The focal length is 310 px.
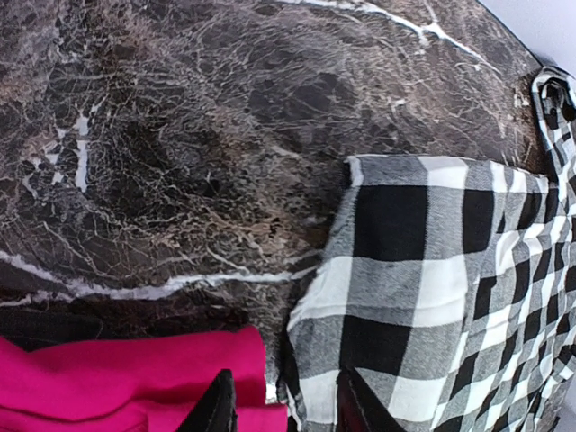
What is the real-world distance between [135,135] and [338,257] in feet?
0.40

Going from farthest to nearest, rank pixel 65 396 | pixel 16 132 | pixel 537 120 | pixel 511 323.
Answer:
pixel 537 120 > pixel 511 323 > pixel 16 132 > pixel 65 396

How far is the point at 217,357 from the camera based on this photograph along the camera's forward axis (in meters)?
0.13

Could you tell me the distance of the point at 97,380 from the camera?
0.332ft

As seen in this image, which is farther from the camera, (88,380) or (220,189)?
(220,189)

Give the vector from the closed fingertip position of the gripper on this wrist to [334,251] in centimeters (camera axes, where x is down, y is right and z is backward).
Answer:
(-3.6, 2.5, -6.5)

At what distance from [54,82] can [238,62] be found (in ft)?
0.34

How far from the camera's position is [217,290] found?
0.524 feet

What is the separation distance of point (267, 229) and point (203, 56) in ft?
0.34

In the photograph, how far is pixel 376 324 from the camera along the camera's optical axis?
16.6cm

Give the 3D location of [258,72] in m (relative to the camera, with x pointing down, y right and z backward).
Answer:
(-0.081, -0.012, -0.160)

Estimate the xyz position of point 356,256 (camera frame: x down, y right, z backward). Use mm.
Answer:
(20, 40, -157)

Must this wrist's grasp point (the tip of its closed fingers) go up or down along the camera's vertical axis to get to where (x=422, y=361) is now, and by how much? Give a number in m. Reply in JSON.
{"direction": "down", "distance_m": 0.033}

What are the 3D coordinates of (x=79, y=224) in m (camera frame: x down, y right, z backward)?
(0.004, -0.101, -0.134)

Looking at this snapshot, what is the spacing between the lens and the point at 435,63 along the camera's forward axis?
205 mm

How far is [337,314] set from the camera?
6.74 inches

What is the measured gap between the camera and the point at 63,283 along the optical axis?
5.17 inches

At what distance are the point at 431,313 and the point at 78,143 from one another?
21.1 centimetres

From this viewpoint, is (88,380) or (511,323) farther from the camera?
(511,323)

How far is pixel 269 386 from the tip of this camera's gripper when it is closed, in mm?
96

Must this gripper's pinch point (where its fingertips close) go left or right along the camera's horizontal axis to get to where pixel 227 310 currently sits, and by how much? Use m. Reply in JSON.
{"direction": "left", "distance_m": 0.031}

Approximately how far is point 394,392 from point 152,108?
0.729 ft

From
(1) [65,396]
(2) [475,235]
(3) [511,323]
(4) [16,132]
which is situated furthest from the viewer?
(3) [511,323]

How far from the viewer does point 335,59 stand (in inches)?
6.88

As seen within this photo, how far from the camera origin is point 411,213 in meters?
0.15

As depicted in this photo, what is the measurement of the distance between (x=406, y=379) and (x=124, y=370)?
16.0 cm

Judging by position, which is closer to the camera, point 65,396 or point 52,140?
point 65,396
